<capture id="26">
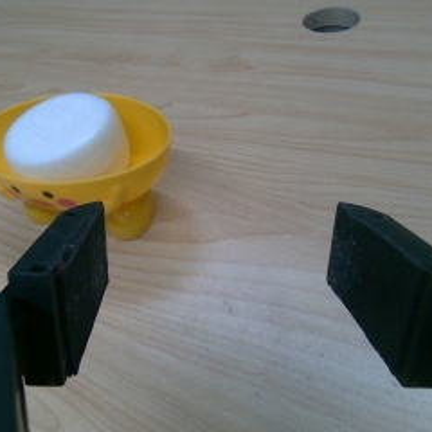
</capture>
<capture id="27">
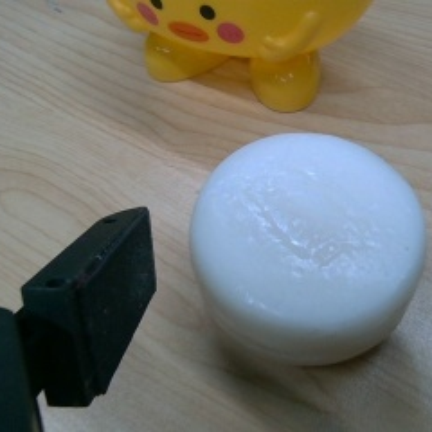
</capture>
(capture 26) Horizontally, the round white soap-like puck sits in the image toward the left.
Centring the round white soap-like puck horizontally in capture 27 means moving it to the left.
